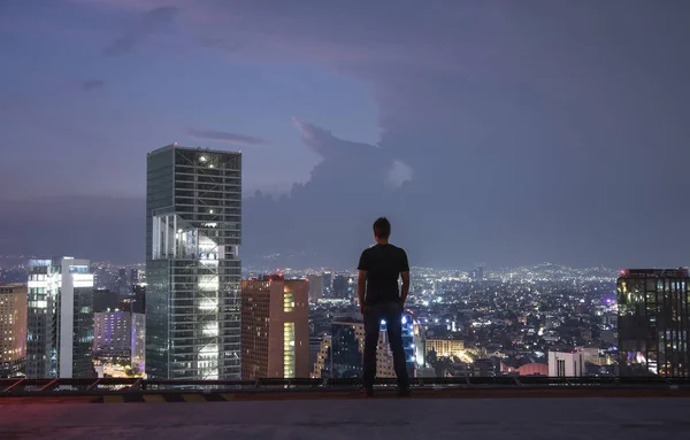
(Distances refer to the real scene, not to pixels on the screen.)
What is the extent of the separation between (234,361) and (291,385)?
64328 mm

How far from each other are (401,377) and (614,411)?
177cm

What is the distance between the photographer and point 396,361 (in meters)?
6.21

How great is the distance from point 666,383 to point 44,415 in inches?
210

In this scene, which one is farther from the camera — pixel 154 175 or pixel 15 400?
pixel 154 175

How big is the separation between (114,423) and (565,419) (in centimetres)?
294

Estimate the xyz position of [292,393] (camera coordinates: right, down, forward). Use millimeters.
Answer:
(-456, 1512, 6289)

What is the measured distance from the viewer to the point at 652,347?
2936 centimetres

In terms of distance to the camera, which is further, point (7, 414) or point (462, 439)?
point (7, 414)

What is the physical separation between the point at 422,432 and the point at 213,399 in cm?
221

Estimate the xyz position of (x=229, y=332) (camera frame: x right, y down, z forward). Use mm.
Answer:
(-11171, 10894, 69812)

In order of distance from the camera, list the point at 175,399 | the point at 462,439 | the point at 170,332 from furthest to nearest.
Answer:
the point at 170,332, the point at 175,399, the point at 462,439

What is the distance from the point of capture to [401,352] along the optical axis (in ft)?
20.8

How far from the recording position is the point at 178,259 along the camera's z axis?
68562 mm

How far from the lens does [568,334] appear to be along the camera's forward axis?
6881cm

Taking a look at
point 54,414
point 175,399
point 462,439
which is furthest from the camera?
point 175,399

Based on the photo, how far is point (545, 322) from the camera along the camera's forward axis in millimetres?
77312

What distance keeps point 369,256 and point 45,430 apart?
294cm

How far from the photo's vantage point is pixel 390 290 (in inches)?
249

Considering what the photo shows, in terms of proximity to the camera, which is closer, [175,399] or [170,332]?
[175,399]

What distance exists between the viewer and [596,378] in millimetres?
6938

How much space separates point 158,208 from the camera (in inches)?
2928

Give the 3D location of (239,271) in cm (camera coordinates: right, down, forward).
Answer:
(-1044, 513, 7162)
